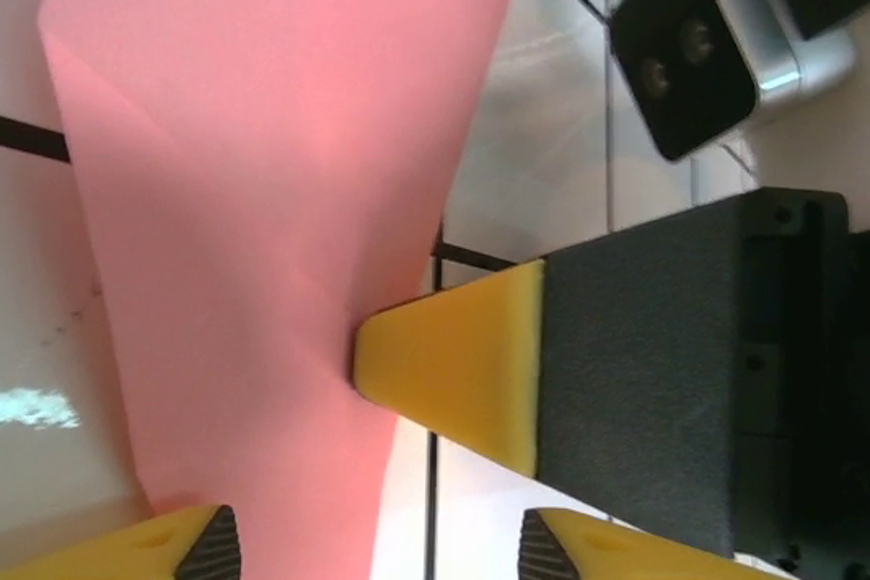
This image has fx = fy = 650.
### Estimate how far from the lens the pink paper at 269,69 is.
~11.6 centimetres

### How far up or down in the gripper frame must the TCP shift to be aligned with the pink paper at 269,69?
up: 5.8 centimetres

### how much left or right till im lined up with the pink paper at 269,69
left: 2.0 centimetres

